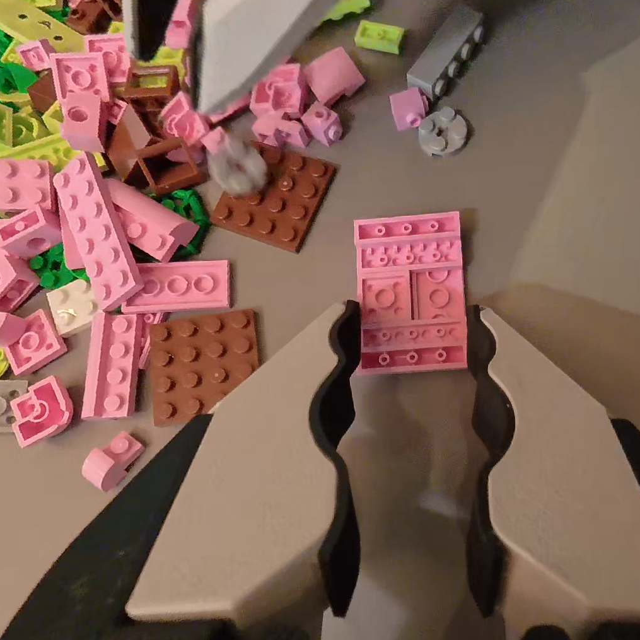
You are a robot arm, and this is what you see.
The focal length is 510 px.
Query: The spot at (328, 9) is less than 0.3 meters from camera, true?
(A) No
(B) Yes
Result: B
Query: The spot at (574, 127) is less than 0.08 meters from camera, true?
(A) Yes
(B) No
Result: B
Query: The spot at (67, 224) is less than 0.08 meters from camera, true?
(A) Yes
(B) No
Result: B
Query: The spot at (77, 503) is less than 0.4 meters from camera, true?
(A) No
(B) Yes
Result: B
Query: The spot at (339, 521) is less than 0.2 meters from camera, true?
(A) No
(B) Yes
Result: B
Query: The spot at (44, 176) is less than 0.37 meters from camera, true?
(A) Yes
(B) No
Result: A
